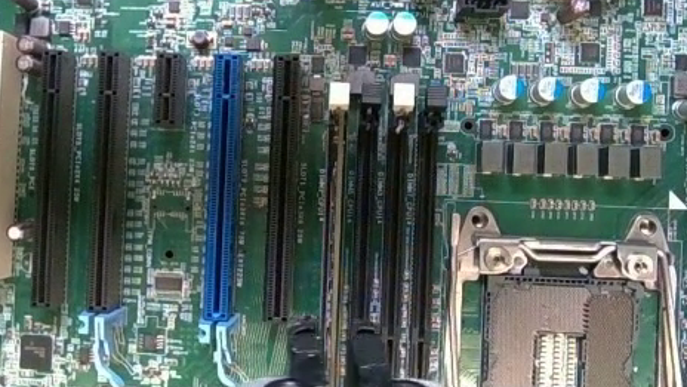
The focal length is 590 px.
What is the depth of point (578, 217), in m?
0.197
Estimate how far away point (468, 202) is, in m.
0.200
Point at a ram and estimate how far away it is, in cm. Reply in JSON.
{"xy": [335, 217], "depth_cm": 20.1}
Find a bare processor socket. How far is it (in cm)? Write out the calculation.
Pixel: (557, 346)
Edges: (446, 323), (677, 332)
Apparent span = sqrt((677 - 446)^2 + (332 - 323)^2) = 231 px
True span: about 7.5 cm
Distance from the camera = focal length * true span / apparent span = 590 * 7.5 / 231 = 19.2 cm
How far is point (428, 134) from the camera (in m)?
0.197
